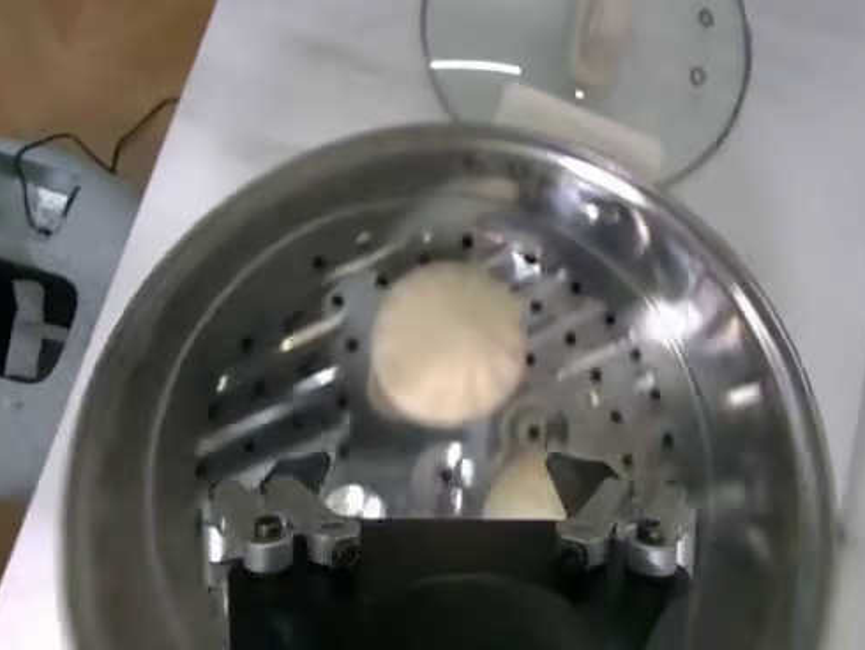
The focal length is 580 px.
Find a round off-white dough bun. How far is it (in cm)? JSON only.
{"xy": [447, 338], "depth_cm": 25.1}
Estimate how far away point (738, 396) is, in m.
0.260
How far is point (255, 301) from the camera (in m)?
0.291
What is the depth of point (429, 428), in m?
0.290
